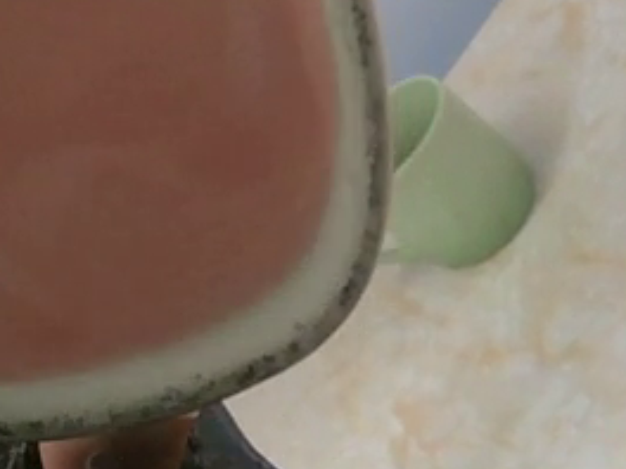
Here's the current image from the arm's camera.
Estimate the distance between the camera and the light green cup at <449, 171>. 59.2 cm
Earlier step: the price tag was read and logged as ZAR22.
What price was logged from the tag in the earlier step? The logged price was ZAR22.
Need the closer of the spot at pixel <430, 290> and the spot at pixel <183, 214> to the camera. the spot at pixel <183, 214>
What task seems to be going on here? Possibly moving tableware; not clear
The spot at pixel <565, 432> from the light green cup at <449, 171>, distance? 15.8 cm
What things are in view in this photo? Light green cup, reddish-brown object with pale speckled rim, mottled cream surface
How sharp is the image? The image is soft and somewhat blurry, with little fine detail.
